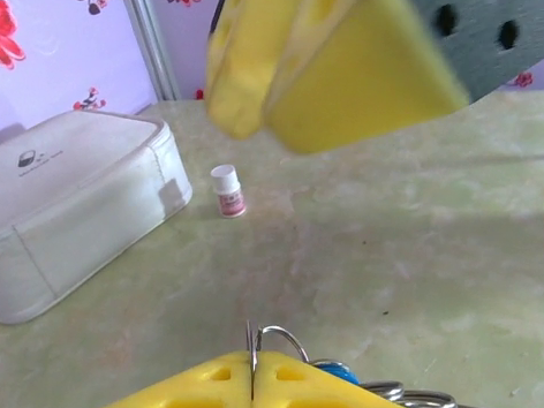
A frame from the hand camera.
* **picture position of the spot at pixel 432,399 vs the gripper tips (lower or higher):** lower
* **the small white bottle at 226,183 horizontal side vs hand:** left
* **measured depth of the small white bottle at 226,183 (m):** 0.461
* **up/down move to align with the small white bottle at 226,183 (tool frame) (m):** 0.133 down
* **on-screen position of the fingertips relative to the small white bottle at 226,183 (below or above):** below
